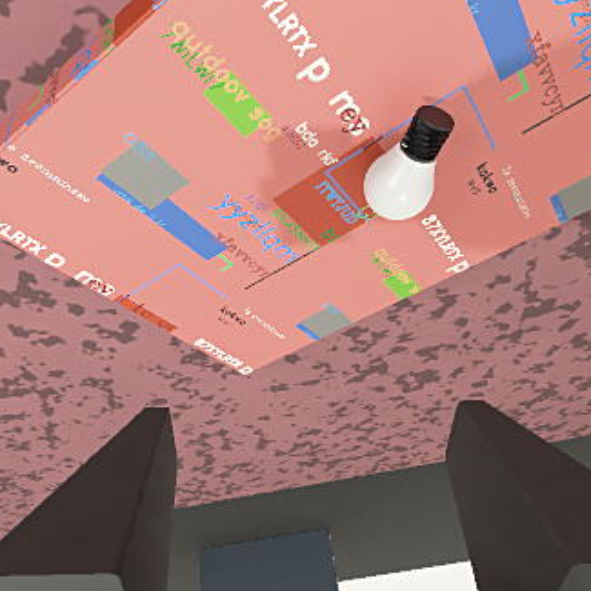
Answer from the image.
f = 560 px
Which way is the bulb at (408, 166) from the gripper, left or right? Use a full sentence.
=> With respect to the fingers, the bulb at (408, 166) is located on the right.
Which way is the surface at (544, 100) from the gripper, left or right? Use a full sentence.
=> With respect to the fingers, the surface at (544, 100) is located on the right.
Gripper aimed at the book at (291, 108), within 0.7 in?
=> nope
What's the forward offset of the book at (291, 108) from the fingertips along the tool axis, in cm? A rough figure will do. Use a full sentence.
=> The remaining forward travel before the fingers are even with the book at (291, 108) is 9 cm.
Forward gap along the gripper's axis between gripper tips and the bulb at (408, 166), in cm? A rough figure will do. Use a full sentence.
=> Moving straight along its axis, the tool tip reaches the level of the bulb at (408, 166) after 8 cm.
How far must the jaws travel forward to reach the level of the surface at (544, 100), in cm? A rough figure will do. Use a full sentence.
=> To be level with the surface at (544, 100), the gripper must still advance 10 cm.
